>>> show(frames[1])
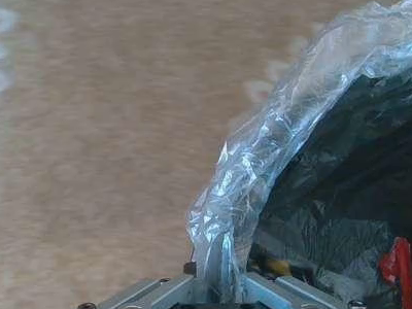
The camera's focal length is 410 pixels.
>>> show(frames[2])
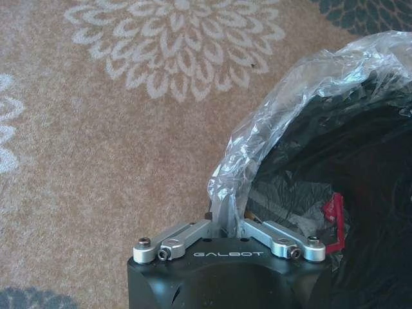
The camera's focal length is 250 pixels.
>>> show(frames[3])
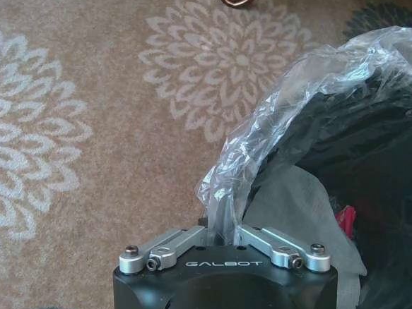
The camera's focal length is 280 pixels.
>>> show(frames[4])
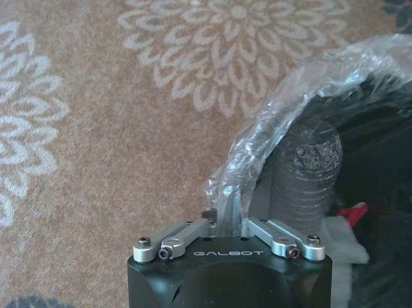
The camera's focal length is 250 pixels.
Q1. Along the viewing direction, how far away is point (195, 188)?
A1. About 16.5in

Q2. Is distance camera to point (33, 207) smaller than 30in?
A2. Yes

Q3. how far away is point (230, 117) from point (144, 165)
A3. About 6.7in

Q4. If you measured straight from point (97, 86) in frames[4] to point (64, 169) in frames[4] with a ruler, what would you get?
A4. About 6.2in

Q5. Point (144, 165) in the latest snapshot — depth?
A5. About 16.7in

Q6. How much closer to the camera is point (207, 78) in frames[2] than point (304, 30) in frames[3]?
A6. 8.4in

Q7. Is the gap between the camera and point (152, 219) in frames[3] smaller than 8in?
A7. No

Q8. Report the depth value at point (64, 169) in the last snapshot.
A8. About 16.3in

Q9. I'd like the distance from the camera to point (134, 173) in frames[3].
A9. About 20.2in

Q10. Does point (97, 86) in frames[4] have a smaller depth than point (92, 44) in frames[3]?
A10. Yes

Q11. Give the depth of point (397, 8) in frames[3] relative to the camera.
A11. About 32.9in

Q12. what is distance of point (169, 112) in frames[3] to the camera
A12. About 22.3in

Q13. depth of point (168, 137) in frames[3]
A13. About 21.6in

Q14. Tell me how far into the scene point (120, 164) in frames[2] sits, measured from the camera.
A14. About 17.7in

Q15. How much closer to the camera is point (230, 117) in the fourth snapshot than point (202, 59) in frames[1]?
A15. 4.5in

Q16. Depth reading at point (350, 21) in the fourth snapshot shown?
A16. About 20.1in

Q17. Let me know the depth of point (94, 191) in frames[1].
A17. About 19.6in

